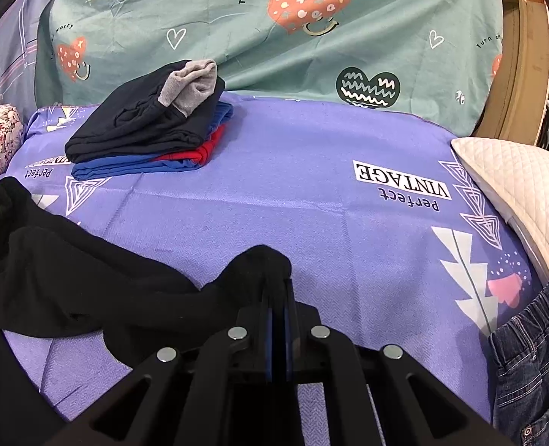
- Give me the range from the camera to pixel (193, 300).
- 6.1 in.
- how about pixel (413, 130), is it farther than 30 in from the camera
Return a boolean.
- False
- Find which of pixel (459, 163) and pixel (392, 325) lies farther from the camera.
- Pixel (459, 163).
- Checking: how far is pixel (261, 88) from my camera right now?
- 16.6 in.
- How far is pixel (320, 331) from where the picture was taken?
- 3.1 in.
